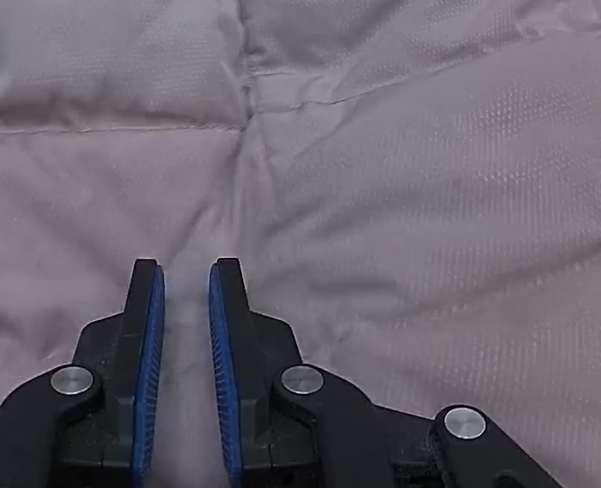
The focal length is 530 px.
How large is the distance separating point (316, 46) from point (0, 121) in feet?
0.372

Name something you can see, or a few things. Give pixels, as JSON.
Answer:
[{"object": "mauve jacket", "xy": [413, 194]}]

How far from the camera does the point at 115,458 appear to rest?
0.226 ft

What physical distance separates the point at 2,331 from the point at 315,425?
0.092 meters

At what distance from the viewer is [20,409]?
0.070 m

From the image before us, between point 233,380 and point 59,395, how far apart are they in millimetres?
29

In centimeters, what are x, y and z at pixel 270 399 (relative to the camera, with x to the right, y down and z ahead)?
(-0.4, 2.6, 8.5)

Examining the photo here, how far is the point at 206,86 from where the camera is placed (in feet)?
0.529

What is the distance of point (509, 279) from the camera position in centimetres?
12.4

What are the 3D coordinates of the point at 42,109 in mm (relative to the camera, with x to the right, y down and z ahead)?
(-85, -44, 155)

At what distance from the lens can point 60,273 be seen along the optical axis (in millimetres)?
132

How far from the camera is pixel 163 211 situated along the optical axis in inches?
5.69

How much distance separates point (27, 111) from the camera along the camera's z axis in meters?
0.155

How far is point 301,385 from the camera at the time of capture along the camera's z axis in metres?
0.085
